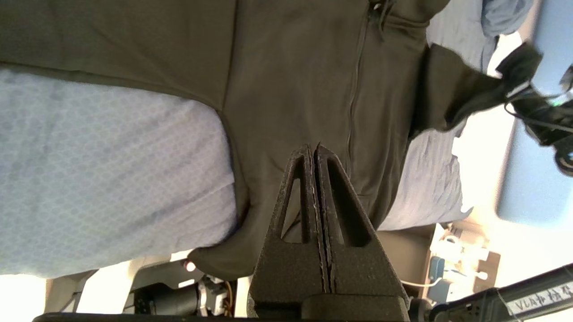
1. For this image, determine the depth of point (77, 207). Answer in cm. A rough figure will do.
I'd estimate 25 centimeters.
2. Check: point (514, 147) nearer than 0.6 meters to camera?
Nope
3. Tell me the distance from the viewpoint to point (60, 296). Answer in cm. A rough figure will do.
Around 61 centimeters.
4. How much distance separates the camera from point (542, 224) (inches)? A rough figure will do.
Somewhere near 54 inches.
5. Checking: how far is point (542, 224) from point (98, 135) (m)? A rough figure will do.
Around 1.78 meters.
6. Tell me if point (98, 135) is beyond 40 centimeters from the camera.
Nope
